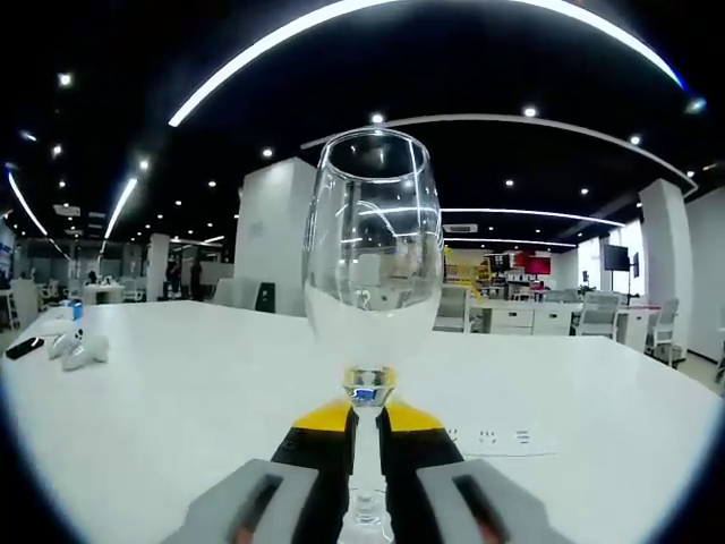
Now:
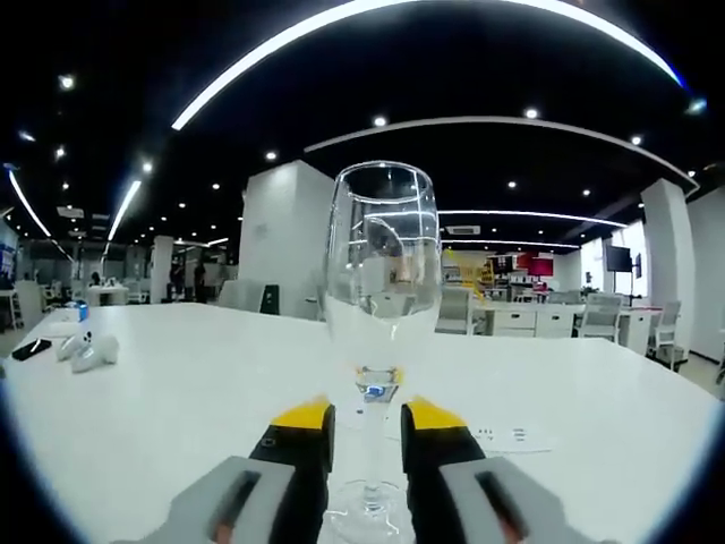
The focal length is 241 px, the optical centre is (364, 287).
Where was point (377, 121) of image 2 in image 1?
[375, 118]
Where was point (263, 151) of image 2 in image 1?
[259, 148]
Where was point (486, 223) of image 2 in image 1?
[483, 222]
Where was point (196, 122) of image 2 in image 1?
[192, 119]
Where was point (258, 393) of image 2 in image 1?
[250, 393]
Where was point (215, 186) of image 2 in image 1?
[212, 183]
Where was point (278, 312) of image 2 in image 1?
[273, 310]
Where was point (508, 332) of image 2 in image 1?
[505, 330]
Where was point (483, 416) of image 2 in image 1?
[482, 417]
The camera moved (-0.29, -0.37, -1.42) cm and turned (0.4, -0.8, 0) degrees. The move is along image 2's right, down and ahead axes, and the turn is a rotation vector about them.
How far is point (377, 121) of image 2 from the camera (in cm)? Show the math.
In image 1: (375, 118)
Lens distortion: too large to triangulate
Estimated depth ≈ 195.7 cm
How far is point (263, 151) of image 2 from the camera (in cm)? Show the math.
In image 1: (259, 148)
Lens distortion: too large to triangulate
Estimated depth ≈ 283.4 cm
